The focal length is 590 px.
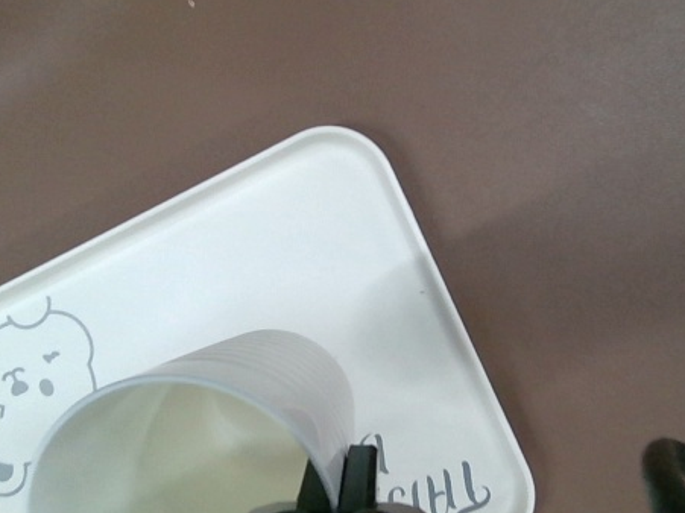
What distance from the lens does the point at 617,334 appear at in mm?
267

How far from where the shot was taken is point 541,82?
27.1 centimetres

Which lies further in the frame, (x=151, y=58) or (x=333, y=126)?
(x=151, y=58)

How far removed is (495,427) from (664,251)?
0.376 feet

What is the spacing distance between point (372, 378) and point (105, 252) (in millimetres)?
156

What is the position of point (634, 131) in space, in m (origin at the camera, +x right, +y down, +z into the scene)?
(0.135, -0.058, 0.263)

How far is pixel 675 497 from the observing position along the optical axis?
3.01 inches

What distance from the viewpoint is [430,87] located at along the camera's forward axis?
0.923ft

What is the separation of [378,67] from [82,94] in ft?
0.518

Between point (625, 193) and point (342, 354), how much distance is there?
15.5 cm

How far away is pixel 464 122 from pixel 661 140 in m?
0.091

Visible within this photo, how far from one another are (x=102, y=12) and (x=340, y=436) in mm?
259

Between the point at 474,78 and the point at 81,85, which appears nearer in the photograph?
the point at 474,78

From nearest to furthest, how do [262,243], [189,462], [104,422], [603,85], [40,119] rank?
[104,422] → [189,462] → [603,85] → [262,243] → [40,119]

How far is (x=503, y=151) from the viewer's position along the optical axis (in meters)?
0.275

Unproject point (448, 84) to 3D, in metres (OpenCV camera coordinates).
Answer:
(0.051, -0.083, 0.280)

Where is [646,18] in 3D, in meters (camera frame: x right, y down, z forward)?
(0.139, -0.109, 0.260)

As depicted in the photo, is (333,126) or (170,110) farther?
(170,110)

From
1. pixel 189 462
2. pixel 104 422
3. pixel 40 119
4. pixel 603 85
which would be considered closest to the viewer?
pixel 104 422

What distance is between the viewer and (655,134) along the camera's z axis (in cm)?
26.1

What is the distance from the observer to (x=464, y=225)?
281 millimetres

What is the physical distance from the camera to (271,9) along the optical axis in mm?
296

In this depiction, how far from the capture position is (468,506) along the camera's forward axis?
0.926 feet
